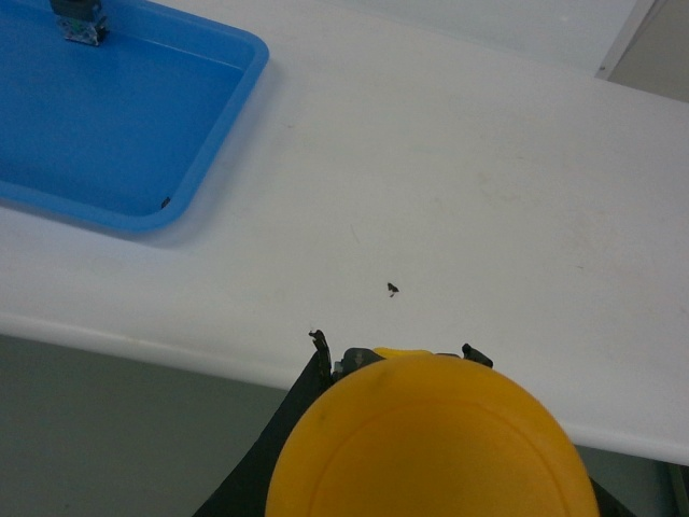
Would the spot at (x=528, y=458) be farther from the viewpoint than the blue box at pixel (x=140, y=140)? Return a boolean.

false

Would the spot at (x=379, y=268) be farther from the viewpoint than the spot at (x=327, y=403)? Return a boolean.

true

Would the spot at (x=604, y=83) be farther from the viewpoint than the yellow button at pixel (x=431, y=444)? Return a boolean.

true

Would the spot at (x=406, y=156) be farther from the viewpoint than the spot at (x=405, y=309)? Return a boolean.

true

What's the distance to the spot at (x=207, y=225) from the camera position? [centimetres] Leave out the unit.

33.5

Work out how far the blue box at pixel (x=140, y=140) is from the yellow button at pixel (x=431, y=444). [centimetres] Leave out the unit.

38.1

